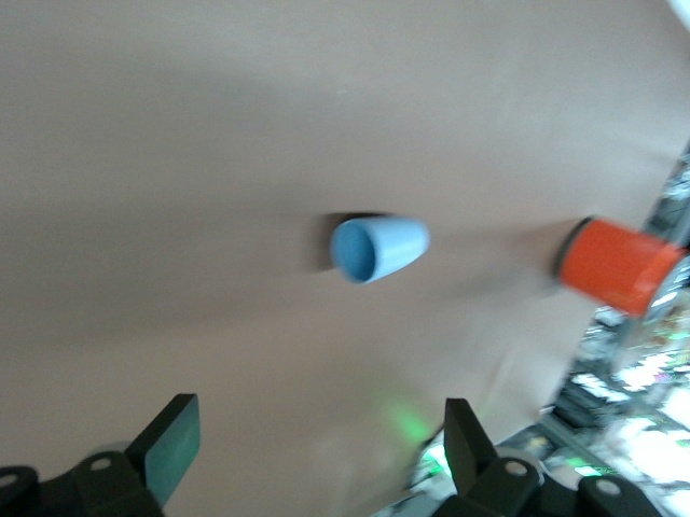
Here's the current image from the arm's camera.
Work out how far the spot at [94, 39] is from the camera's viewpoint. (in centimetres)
29.7 centimetres
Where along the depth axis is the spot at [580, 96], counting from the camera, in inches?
28.5 inches
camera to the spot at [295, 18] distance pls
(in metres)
0.376 metres
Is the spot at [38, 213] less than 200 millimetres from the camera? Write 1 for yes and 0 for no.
0
